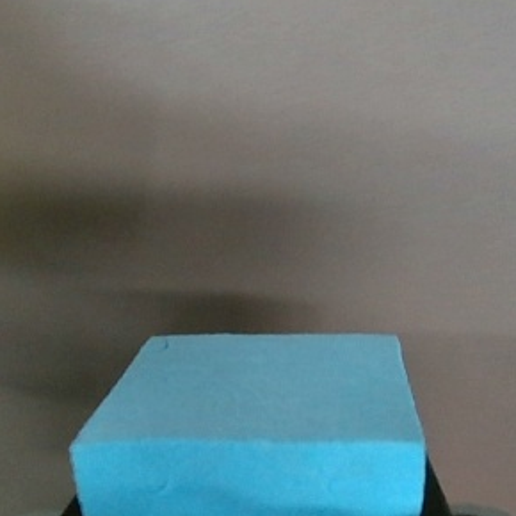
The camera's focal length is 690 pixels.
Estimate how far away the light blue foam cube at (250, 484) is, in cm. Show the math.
True size ≈ 5.7 cm
Opposite edges: (77, 484), (422, 484)
Apparent size = 422 - 77 = 345 px
Distance from the camera = focal length × true size / apparent size = 690 × 5.7 / 345 = 11.4 cm
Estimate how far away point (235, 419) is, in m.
0.118
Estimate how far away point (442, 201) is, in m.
0.243
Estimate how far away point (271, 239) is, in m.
0.254
